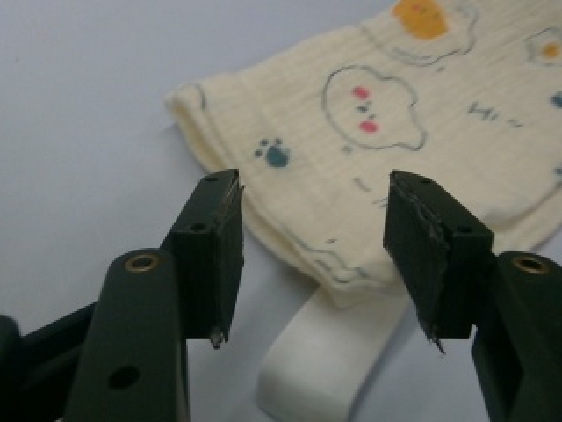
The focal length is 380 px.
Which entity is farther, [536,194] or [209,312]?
[536,194]

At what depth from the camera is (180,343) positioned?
0.057 metres

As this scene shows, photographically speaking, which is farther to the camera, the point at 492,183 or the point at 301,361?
the point at 492,183

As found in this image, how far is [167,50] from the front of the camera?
0.209 metres

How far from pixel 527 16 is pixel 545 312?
257mm

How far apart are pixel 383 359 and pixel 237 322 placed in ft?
0.164

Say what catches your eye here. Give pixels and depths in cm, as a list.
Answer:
- printed cream cloth [408,106]: 19.4 cm

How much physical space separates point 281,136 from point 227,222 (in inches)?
3.92

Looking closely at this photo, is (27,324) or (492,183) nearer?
(27,324)

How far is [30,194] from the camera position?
0.502 ft

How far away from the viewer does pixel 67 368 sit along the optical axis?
2.53 inches

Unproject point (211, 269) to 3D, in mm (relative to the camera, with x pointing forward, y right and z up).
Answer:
(78, -14, -12)

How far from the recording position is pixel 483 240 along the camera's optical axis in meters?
0.074

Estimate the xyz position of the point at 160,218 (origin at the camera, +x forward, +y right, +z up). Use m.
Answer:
(0.150, -0.047, -0.003)

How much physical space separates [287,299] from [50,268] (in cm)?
8.5

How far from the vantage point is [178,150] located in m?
0.170

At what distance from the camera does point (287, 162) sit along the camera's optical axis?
170 millimetres

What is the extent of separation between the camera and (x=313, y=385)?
11.9cm
